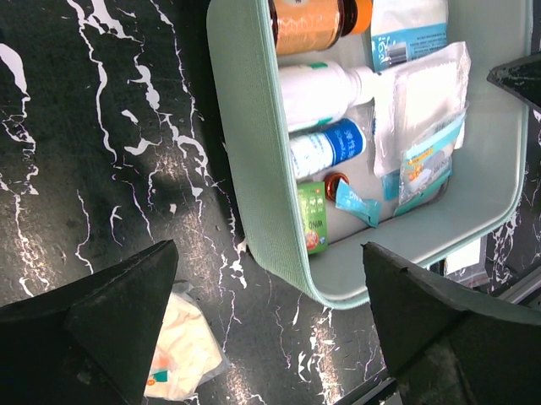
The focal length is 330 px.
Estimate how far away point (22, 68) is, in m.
0.185
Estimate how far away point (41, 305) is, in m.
0.075
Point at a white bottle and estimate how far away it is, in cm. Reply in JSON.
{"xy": [319, 90], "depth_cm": 23.1}
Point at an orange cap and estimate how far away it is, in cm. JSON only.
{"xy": [365, 25], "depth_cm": 24.6}
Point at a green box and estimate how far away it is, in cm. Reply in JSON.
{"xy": [313, 202], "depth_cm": 26.8}
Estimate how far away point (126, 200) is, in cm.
22.2
